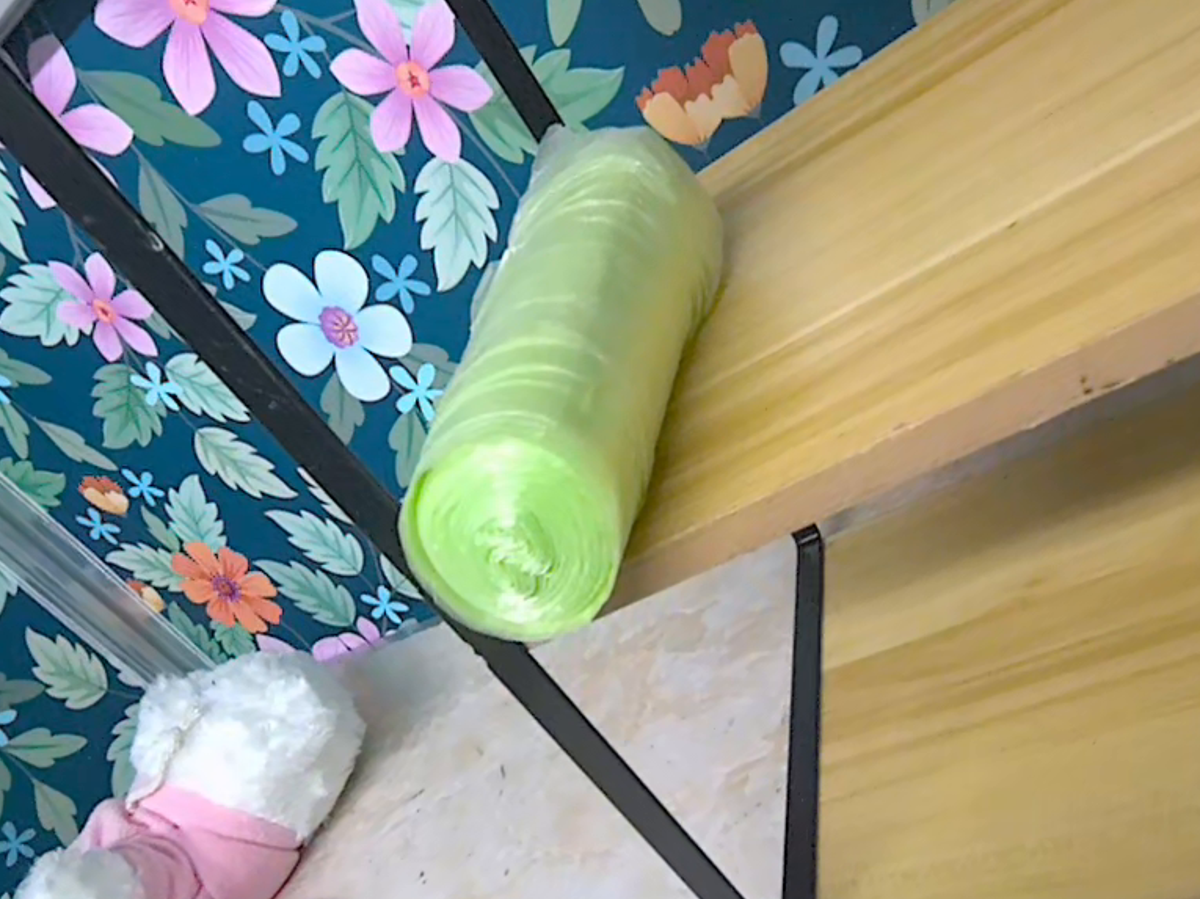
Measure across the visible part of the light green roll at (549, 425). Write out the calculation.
Physical size ~ 13.2 cm
Opposite edges: (479, 628), (653, 131)
Size in the image = sqrt((653 - 479)**2 + (628 - 131)**2) = 527 px
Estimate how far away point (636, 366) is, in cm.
23.0
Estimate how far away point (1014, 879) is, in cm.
31.7
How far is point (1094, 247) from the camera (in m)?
0.199
